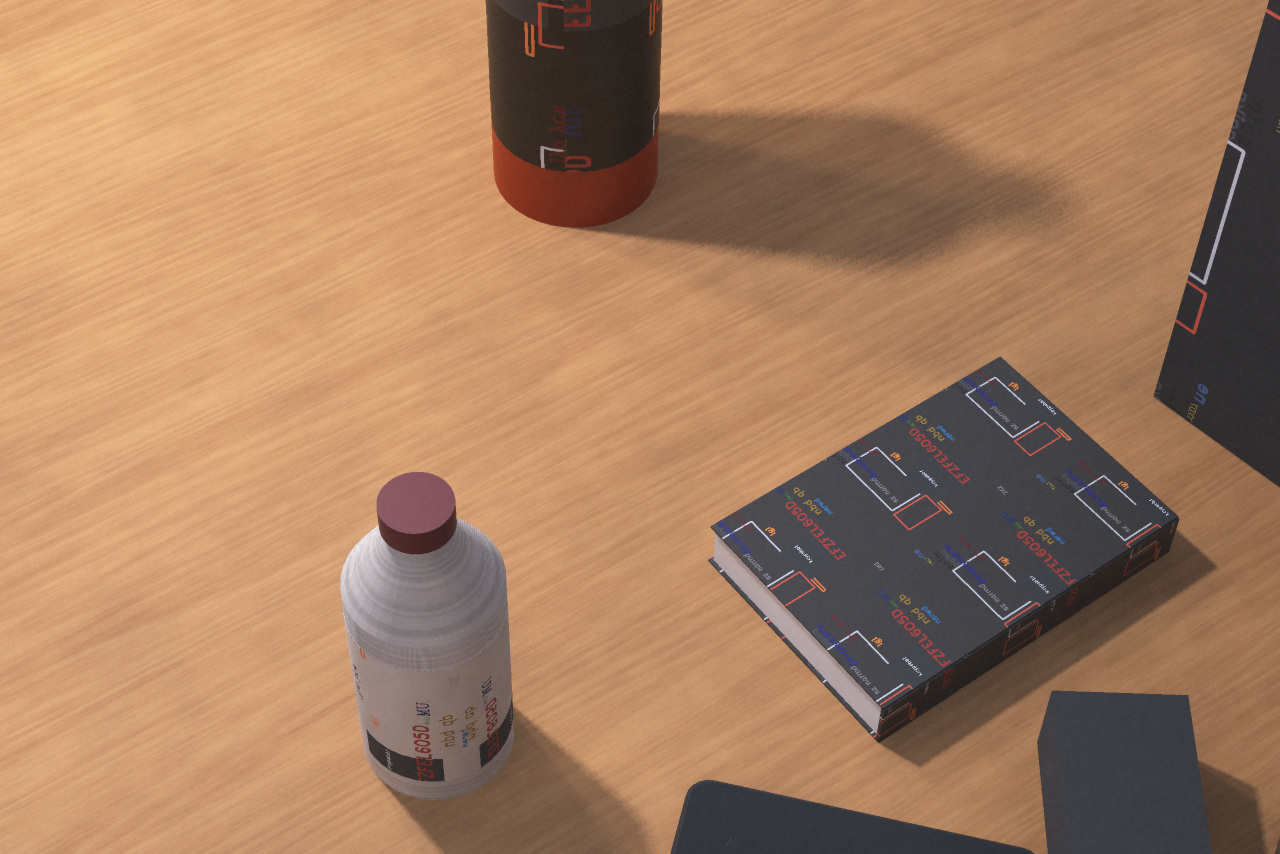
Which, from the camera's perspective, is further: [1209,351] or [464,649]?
[1209,351]

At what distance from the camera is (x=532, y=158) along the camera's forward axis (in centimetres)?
115.1

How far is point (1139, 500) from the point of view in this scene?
1037 mm

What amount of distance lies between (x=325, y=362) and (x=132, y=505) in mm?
123

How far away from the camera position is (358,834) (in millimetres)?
948

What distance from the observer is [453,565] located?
2.847 ft

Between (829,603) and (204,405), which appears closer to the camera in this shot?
(829,603)

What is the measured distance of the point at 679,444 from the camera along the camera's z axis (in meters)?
1.088

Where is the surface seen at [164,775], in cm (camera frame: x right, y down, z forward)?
(-20.4, 14.9, 96.5)

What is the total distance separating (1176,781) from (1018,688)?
0.319 ft

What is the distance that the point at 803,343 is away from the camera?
1.132m

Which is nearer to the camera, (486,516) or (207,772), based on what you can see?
(207,772)

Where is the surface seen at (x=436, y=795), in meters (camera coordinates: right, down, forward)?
(-0.087, 0.157, 0.957)

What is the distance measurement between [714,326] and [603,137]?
111 millimetres

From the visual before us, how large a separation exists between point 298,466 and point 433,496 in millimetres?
234

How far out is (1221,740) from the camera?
3.232 ft

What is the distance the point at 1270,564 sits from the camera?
1047 millimetres
